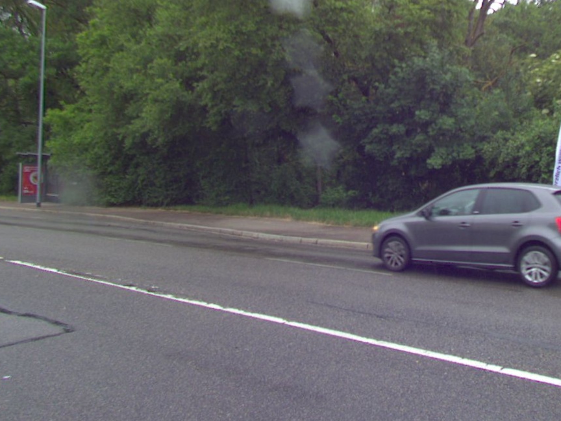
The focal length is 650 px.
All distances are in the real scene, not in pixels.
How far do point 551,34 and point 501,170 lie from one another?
145ft

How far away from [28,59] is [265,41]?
85.9 feet

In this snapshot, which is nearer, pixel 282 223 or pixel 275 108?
pixel 282 223

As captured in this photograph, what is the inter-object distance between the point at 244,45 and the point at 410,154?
234 inches

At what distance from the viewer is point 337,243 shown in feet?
49.8

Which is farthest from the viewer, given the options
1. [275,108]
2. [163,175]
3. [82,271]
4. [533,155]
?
[163,175]

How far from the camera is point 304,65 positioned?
2094 centimetres

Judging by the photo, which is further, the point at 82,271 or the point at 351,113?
the point at 351,113

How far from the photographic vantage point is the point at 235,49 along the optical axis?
63.7 ft

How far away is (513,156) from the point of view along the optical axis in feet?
58.6

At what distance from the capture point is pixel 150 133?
98.3 feet

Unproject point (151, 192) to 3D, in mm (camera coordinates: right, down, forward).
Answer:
(-6064, -879, 32482)

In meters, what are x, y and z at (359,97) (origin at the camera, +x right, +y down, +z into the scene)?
(2.57, -3.55, 20.62)

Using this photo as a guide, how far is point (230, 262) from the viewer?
11612 mm

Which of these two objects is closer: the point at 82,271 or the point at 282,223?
the point at 82,271

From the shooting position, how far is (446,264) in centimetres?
964

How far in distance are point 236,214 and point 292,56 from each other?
7295 mm

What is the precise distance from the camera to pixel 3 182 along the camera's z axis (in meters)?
48.0

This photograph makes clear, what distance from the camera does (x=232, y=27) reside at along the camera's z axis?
19.7 meters

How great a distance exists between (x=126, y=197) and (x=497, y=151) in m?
20.6

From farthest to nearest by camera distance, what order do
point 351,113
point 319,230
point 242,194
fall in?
point 242,194 → point 351,113 → point 319,230

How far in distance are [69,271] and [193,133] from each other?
62.9 ft

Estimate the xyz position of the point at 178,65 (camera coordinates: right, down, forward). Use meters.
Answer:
(-3.99, -5.63, 26.42)
